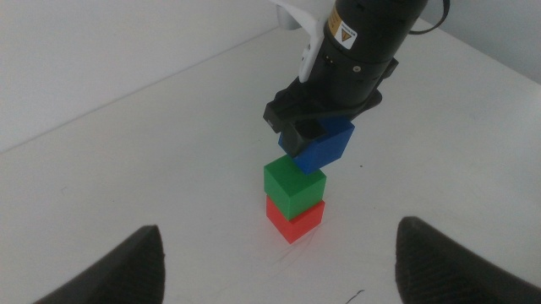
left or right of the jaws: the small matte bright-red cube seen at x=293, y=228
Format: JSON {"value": "right"}
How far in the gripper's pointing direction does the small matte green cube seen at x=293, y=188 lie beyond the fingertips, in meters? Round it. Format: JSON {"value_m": 0.26}
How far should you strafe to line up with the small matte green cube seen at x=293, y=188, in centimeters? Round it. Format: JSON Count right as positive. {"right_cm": 2}
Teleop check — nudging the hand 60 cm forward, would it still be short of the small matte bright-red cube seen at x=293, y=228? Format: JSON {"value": false}
